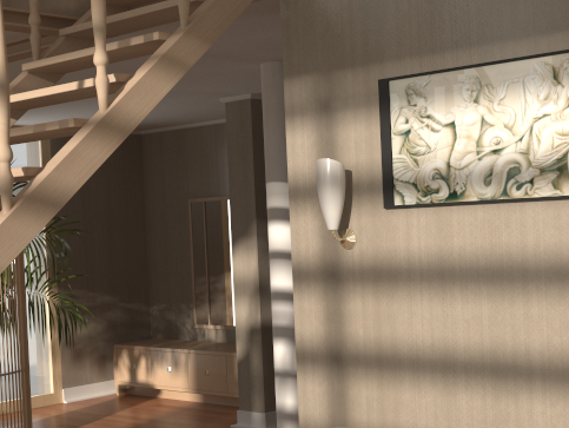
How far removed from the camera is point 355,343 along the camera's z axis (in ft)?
13.5

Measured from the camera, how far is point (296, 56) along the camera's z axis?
4.28m

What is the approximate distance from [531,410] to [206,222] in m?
5.86

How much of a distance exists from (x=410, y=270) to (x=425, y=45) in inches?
32.7

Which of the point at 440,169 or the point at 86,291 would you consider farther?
the point at 86,291

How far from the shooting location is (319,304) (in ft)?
13.9

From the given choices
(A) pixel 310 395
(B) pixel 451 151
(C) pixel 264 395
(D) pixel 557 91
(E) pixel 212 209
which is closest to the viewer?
(D) pixel 557 91

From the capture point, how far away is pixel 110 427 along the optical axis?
775 cm

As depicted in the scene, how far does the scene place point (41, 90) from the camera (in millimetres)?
4015

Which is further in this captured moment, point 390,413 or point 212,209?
point 212,209

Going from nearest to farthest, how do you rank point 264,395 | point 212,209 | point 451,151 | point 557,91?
point 557,91 < point 451,151 < point 264,395 < point 212,209

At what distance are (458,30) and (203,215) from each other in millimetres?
5690

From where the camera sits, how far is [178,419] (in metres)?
7.99

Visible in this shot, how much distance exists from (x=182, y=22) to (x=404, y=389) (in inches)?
63.7

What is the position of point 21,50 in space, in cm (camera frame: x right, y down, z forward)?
(-136, -85, 537)

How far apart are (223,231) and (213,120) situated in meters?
0.97

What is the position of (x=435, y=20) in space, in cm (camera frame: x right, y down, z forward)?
(54, -70, 386)

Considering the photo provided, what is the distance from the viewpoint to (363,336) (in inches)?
161

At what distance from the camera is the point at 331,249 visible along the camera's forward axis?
4.18 metres

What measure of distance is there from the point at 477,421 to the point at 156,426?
4.37 meters

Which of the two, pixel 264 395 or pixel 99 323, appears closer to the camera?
pixel 264 395

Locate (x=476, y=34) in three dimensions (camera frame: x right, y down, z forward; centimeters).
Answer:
(67, -63, 375)

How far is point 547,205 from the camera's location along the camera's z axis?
3592 millimetres
